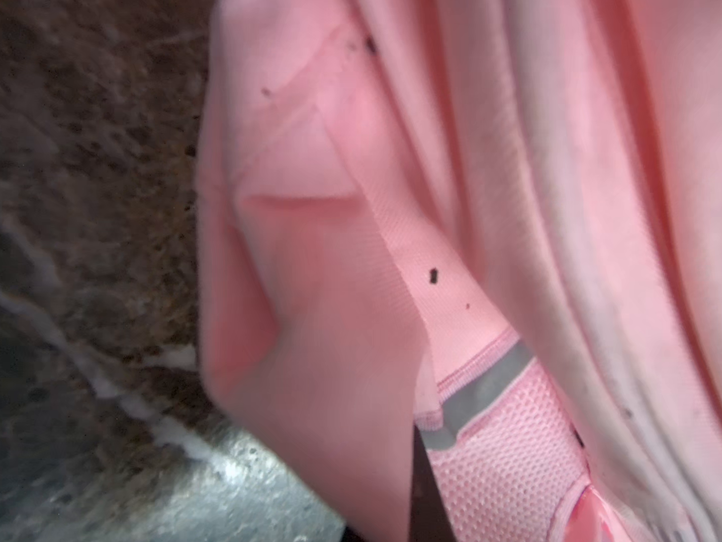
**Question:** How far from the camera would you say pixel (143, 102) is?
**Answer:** 0.086 meters

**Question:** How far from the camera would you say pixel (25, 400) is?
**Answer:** 0.087 meters

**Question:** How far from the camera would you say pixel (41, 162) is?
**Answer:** 0.081 meters

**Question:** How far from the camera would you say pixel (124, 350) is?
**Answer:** 0.093 meters

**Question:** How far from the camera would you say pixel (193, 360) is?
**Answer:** 0.100 meters

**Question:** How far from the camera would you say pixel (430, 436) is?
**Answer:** 0.100 meters

